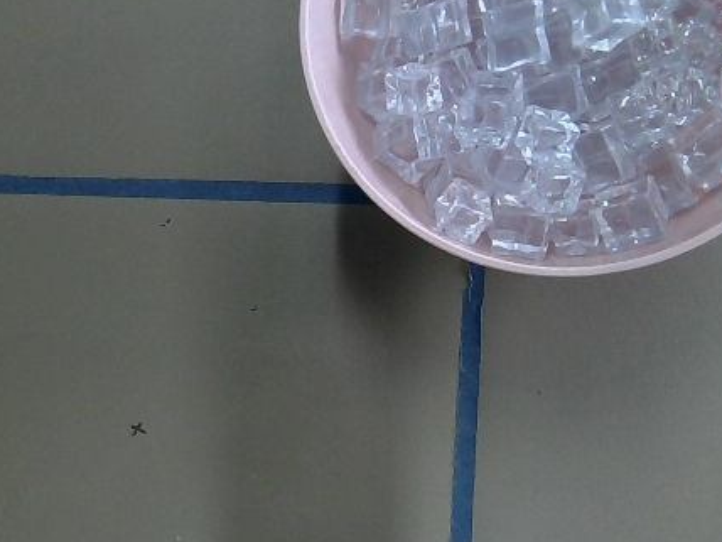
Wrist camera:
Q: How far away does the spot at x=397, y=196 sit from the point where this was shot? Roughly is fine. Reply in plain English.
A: Maybe 33 cm.
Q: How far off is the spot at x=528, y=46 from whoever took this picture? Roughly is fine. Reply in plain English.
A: The camera is 33 cm from the spot at x=528, y=46.
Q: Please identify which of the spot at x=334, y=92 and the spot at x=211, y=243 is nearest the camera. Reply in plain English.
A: the spot at x=334, y=92
